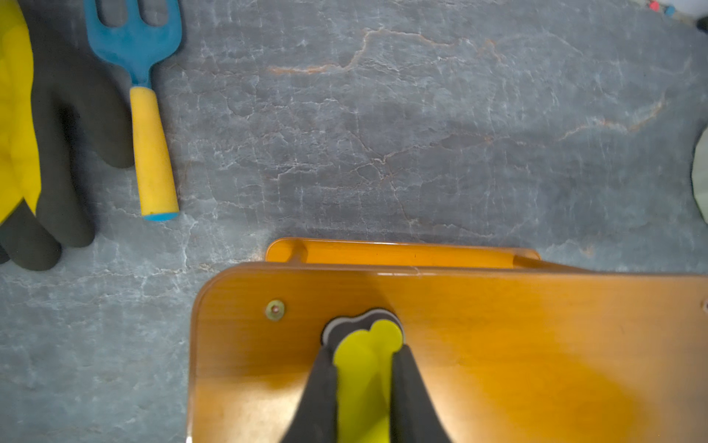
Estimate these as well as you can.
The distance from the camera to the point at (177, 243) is 222 millimetres.
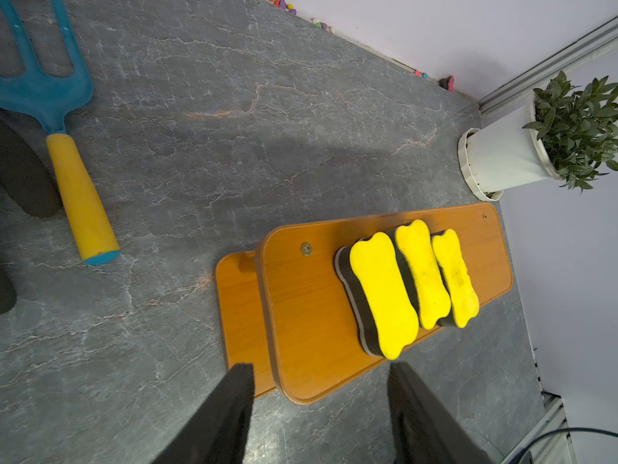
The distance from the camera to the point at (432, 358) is 404 millimetres.
